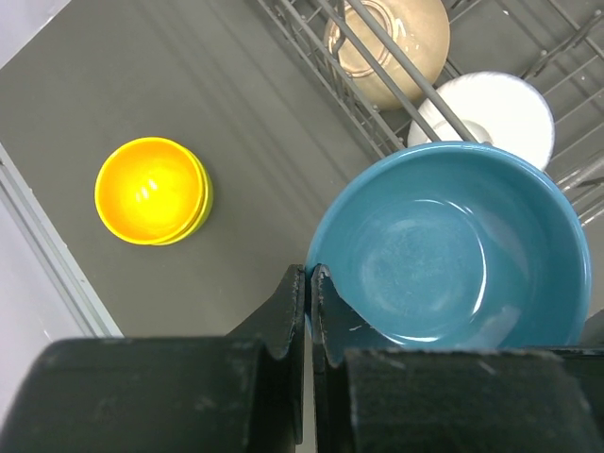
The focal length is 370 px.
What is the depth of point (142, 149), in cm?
38.7
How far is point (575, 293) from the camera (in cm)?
15.1
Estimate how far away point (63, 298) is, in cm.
52.2
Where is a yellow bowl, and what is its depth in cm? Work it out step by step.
Location: (149, 189)
Edge pixels: (95, 190), (205, 190)
Size in pixels = 205 - 95 = 110 px
Real size: about 11.4 cm
Distance from the camera = focal length * real size / size in pixels = 370 * 11.4 / 110 = 38.3 cm
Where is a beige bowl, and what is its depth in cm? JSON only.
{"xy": [416, 24], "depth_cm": 29.9}
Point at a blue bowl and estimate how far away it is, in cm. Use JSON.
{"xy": [454, 245], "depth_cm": 18.1}
